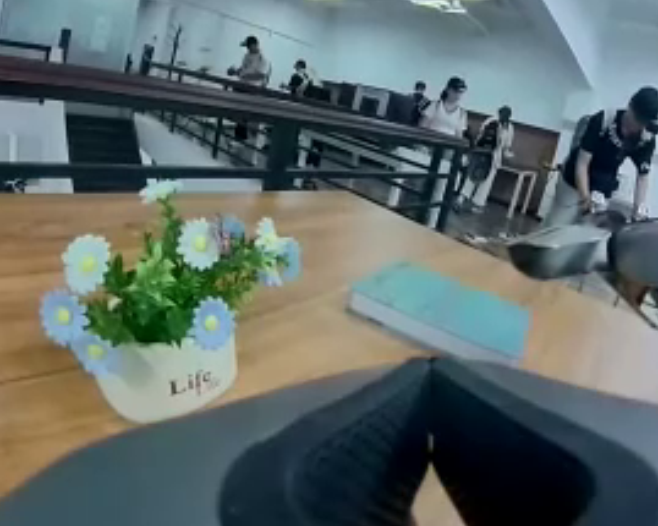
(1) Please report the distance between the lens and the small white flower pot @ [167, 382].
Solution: Roughly 0.30 meters from the viewpoint.
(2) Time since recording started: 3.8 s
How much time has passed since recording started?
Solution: 3.8 seconds
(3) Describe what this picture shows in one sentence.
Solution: A gripper is over a wooden table with a white pot of blue and white flowers and a teal book on it, while several people stand in the room beyond a dark railing.
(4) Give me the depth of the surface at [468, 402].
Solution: That's 0.09 meters.
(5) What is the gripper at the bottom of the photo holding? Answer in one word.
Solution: Nothing
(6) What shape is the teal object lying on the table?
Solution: A flat rectangular block
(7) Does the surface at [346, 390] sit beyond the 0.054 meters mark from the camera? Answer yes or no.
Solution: yes
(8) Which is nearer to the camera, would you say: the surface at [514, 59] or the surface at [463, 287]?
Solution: Going with the surface at [463, 287].
